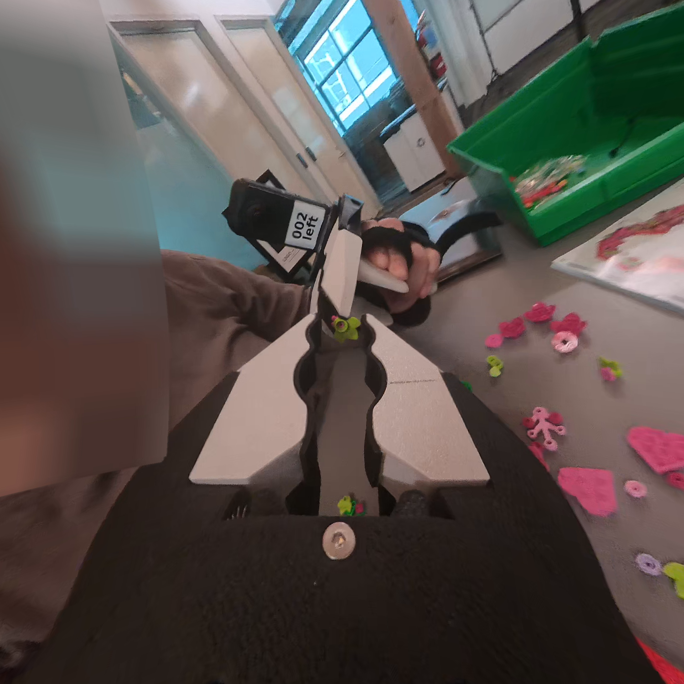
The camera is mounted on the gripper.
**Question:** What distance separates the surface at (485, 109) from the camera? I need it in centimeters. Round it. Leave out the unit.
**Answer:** 412

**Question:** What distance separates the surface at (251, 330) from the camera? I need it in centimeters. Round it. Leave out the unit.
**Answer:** 42

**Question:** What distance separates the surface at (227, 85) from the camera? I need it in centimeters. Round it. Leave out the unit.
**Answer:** 256

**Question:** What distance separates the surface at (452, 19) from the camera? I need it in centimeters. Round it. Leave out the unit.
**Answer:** 399

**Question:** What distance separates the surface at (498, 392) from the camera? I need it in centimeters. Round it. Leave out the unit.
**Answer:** 24

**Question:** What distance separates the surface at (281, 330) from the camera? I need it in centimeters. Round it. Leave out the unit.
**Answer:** 44

